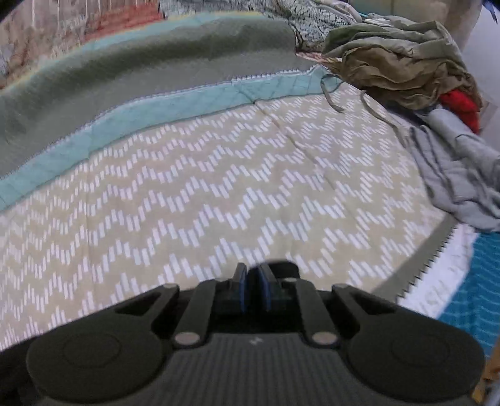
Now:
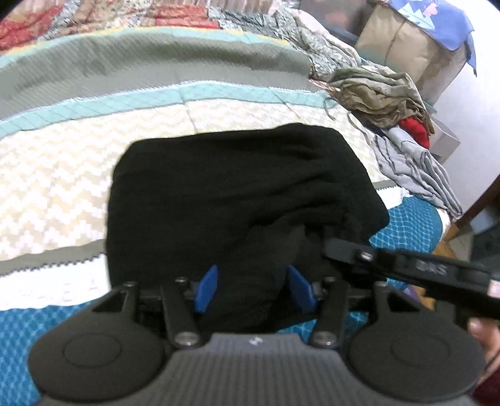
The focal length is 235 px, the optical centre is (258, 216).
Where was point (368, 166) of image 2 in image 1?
[411, 200]
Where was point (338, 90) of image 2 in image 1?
[340, 60]
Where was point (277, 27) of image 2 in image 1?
[247, 0]
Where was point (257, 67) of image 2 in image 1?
[217, 55]
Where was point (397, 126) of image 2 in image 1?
[439, 106]
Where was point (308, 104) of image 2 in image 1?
[297, 93]
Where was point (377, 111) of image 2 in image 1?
[404, 85]
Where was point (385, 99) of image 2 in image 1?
[413, 64]
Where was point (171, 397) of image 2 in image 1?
on the gripper
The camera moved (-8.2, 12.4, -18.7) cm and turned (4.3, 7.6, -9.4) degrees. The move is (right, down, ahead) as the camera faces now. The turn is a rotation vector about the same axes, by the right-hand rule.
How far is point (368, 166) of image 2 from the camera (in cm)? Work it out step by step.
In image 1: (411, 200)
Lens distortion: too large to triangulate
Estimated depth ≈ 42.9 cm
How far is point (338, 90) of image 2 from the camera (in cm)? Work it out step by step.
In image 1: (340, 60)
Lens distortion: too large to triangulate
Estimated depth ≈ 61.1 cm
